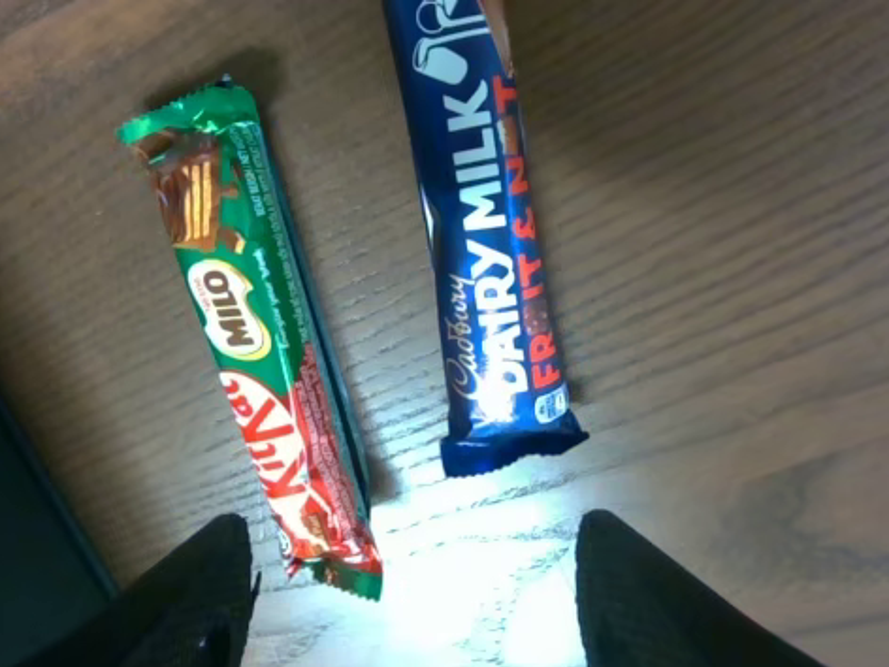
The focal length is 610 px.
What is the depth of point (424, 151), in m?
0.140
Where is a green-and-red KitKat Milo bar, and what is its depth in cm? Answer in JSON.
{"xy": [194, 140], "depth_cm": 14.8}
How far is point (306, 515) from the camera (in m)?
0.163
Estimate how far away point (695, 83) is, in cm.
14.7
